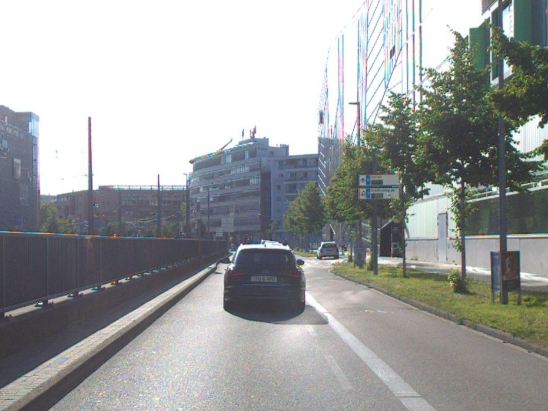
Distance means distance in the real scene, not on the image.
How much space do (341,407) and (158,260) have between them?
21.2m

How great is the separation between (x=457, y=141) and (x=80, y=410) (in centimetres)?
1934

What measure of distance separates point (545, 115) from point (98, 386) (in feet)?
32.4

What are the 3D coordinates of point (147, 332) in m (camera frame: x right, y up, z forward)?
(-2.14, -2.05, 16.01)

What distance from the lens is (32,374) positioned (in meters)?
9.81

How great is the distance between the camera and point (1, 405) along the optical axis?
7991 mm

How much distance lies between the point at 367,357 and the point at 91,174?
56.7 meters

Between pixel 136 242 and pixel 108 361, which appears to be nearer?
pixel 108 361

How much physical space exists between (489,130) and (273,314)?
9.24 metres

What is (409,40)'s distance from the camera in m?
66.7

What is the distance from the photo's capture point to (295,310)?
2179 cm

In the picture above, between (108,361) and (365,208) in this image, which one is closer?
(108,361)

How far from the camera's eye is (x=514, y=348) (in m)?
14.1

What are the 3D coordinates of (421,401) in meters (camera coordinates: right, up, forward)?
(1.45, -1.83, 9.28)

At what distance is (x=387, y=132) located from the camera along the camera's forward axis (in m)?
36.8

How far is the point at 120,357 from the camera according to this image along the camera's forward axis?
12571 mm

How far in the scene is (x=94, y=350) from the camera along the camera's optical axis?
470 inches

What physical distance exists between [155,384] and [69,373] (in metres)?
0.93

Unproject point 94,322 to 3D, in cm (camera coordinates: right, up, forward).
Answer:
(-303, -189, 1599)

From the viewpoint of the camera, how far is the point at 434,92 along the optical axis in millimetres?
25929

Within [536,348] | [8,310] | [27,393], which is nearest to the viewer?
[27,393]

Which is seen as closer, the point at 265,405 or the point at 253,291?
the point at 265,405

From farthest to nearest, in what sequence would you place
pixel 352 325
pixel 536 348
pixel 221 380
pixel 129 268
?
1. pixel 129 268
2. pixel 352 325
3. pixel 536 348
4. pixel 221 380
